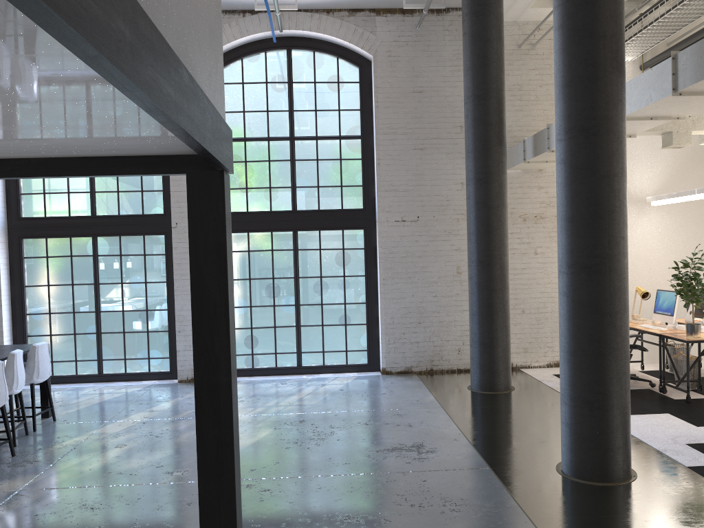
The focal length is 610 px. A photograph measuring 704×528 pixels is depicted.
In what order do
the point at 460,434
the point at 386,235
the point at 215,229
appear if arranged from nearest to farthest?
the point at 215,229, the point at 460,434, the point at 386,235

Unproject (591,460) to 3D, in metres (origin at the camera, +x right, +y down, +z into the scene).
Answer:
(1.86, 1.45, 4.72)

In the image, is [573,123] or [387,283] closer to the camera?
[573,123]

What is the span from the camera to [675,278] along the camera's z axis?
23.8 ft

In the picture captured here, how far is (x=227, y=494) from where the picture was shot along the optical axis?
260cm

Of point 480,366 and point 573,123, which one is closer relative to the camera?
point 573,123

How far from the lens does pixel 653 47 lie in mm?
8926

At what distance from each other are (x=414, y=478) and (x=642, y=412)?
3.16m

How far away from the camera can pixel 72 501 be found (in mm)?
4656

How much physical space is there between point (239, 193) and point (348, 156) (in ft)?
5.78

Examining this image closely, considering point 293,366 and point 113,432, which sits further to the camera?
point 293,366

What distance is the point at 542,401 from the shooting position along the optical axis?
7278 mm

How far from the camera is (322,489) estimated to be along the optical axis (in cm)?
474

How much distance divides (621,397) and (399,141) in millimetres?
5404

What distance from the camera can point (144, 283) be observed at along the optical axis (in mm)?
9252

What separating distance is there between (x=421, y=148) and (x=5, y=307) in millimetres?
6558

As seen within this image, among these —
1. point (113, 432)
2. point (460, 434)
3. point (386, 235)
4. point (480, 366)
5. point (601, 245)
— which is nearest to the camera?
point (601, 245)

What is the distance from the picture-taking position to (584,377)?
472 cm

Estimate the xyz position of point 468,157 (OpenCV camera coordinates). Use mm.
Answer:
(1501, -1498, 7852)

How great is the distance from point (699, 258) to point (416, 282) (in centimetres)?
371

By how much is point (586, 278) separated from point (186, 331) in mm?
6092

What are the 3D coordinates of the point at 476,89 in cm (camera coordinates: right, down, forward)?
(158, -232, 770)

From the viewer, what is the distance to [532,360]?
925 centimetres
